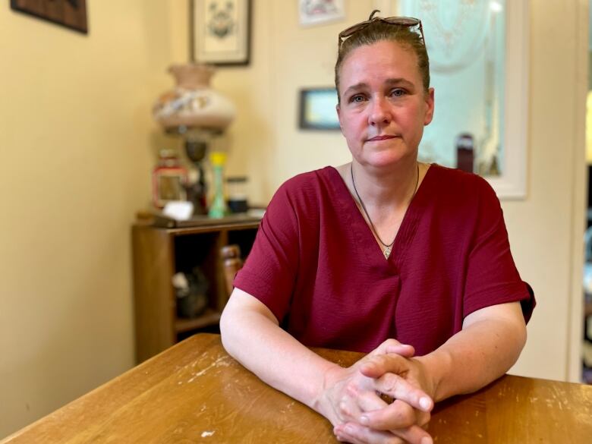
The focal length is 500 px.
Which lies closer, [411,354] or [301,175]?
[411,354]

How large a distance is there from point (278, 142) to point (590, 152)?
1999 millimetres

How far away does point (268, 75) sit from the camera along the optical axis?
2.39 m

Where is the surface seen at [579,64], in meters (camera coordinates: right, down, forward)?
(1.14, -0.63, 2.00)

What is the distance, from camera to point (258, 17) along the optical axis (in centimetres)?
238

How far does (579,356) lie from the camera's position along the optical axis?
2127mm

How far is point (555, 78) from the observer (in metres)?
2.02

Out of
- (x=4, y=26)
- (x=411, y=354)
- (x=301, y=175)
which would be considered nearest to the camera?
(x=411, y=354)

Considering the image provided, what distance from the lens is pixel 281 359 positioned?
0.85 metres

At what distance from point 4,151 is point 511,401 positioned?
5.17 feet

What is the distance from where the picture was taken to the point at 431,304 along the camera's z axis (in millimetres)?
1047

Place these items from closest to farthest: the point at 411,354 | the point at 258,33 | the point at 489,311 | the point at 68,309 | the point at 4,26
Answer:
1. the point at 411,354
2. the point at 489,311
3. the point at 4,26
4. the point at 68,309
5. the point at 258,33

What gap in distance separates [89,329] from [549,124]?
2.04 m

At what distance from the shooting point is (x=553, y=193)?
2062mm

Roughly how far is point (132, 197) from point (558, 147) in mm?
1813

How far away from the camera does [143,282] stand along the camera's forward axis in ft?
6.86

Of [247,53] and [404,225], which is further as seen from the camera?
[247,53]

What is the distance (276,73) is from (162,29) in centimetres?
58

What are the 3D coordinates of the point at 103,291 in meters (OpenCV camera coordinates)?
(-0.79, 0.28, 2.03)

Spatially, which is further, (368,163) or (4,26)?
(4,26)

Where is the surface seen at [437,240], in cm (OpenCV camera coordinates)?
(30, 4, 107)

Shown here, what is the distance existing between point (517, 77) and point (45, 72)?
181cm

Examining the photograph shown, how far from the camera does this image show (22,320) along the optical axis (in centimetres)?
166
